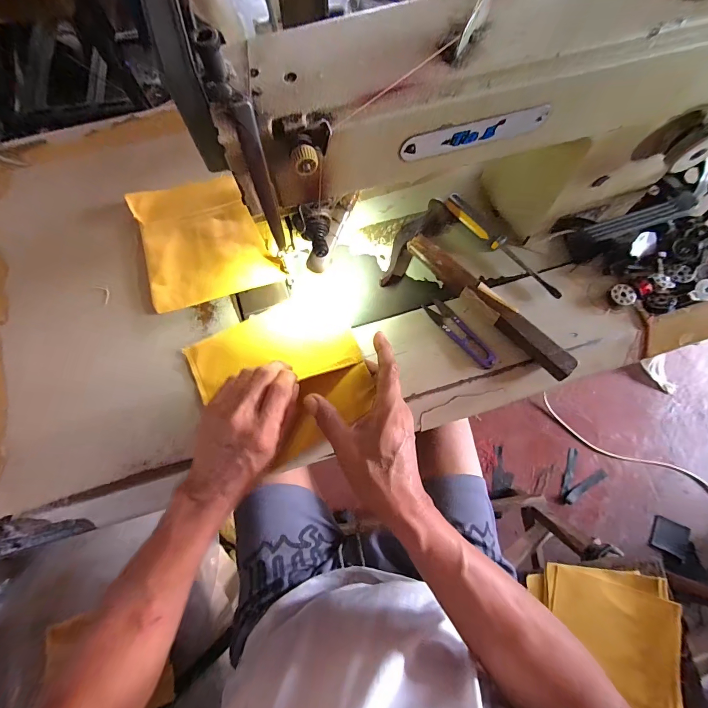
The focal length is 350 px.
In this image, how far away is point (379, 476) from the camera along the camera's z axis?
27.9 cm

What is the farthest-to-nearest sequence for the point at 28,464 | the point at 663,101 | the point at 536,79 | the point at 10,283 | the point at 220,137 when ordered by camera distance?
the point at 10,283 > the point at 28,464 > the point at 663,101 > the point at 536,79 > the point at 220,137

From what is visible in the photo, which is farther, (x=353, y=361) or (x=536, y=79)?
(x=353, y=361)

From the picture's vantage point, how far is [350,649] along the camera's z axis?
11.91 inches

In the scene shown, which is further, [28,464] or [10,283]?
[10,283]

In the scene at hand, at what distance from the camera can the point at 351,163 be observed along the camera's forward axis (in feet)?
0.793

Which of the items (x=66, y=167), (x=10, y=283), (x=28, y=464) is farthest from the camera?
(x=66, y=167)

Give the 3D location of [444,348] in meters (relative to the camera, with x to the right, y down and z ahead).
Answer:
(0.098, -0.006, 0.384)

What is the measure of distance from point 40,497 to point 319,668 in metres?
0.313

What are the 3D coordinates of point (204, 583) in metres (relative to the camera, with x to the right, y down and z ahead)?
(-0.292, 0.448, 0.693)

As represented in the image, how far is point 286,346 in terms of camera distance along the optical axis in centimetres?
38.1

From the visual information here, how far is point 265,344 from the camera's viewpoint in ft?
1.261

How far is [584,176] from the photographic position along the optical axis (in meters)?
0.337

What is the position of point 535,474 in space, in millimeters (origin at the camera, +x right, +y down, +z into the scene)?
(557, 370, 1085)

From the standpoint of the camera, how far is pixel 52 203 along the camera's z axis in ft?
1.499

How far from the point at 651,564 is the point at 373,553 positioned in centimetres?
50.6

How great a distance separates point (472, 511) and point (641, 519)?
0.945m

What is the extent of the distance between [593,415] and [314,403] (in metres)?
1.134

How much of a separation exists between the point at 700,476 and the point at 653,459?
4.64 inches

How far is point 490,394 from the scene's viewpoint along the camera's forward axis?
39.1 centimetres

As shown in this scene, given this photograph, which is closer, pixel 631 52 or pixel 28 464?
pixel 631 52

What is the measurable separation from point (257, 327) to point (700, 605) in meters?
1.262

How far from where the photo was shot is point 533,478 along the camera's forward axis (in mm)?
1083
